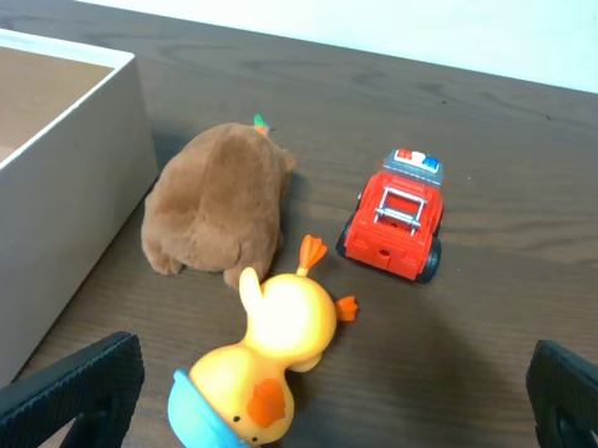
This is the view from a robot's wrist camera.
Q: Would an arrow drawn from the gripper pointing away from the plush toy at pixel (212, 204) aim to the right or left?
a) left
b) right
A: b
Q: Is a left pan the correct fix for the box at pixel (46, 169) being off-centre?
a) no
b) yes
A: b
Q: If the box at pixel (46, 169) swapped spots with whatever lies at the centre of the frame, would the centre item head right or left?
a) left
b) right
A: a
